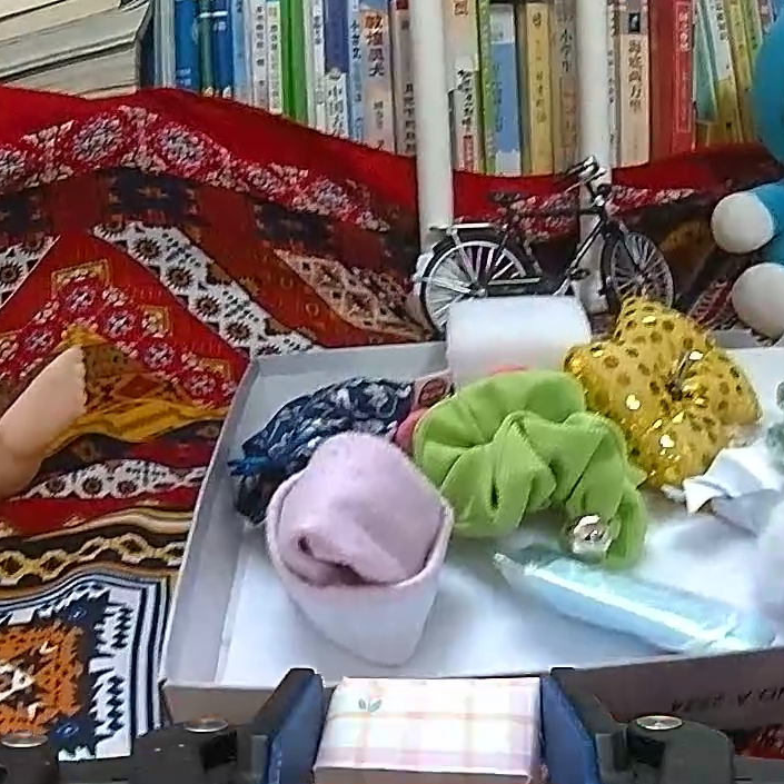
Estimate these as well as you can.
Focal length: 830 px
1. Within the frame, could more equal-width items be lined up side by side to the left of the green scrunchie at pixel (524, 464) than to its right? Answer in JSON.
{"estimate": "yes"}
2. Which would be the incorrect pick if the instruction was 'take the one on the right in this view', the gold sequin scrunchie at pixel (663, 394) or the small pink plaid packet at pixel (429, 738)? Answer in JSON.
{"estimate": "the small pink plaid packet"}
3. Cropping away the upper part of the picture bit by bit, which of the pink sock roll or the small pink plaid packet at pixel (429, 738) is the last to remain? Answer in JSON.
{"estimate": "the small pink plaid packet"}
4. If the green scrunchie at pixel (524, 464) were perfectly sharp in this shot, would any blur on the small pink plaid packet at pixel (429, 738) come from it being in front of the focus or behind the focus? Answer in JSON.
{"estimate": "in front of the focus"}
5. Moving at the same steady speed straight from the camera, which could the gripper reach first, the small pink plaid packet at pixel (429, 738) or the green scrunchie at pixel (524, 464)? Answer in JSON.
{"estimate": "the small pink plaid packet"}
6. After a horizontal flip of the picture, would the pink sock roll sit further to the right or left than the green scrunchie at pixel (524, 464)? Answer in JSON.
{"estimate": "right"}
